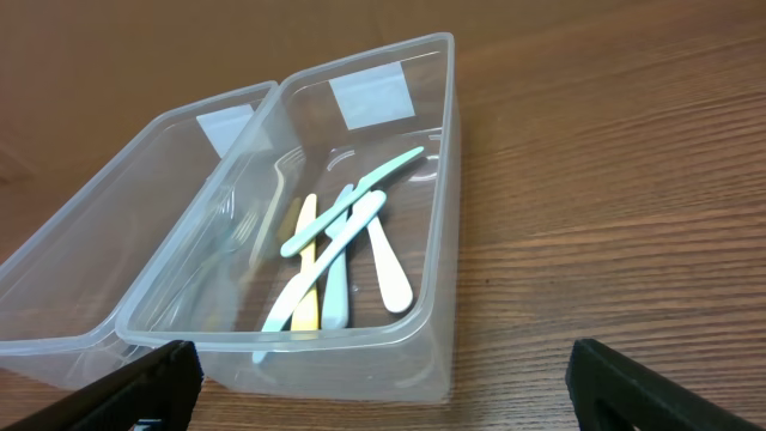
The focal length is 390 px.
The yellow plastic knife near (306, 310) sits 0.297 m from the camera.
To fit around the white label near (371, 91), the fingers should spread 0.078 m.
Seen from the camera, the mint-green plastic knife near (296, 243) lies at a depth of 0.355 m.
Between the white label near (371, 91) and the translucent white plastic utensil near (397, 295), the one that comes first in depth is the translucent white plastic utensil.
